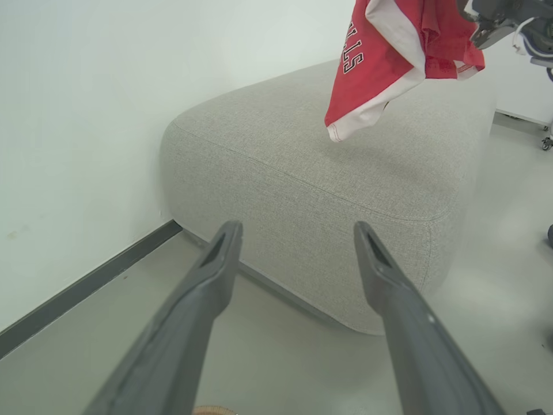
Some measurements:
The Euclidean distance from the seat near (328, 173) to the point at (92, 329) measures 54.5 cm.
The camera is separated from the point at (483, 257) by 72.8 cm.
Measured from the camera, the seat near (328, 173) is 41.1 cm away.
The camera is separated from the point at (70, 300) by 57.7 cm.
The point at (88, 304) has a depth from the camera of 59.5 cm.
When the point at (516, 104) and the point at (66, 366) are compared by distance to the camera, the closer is the point at (66, 366).
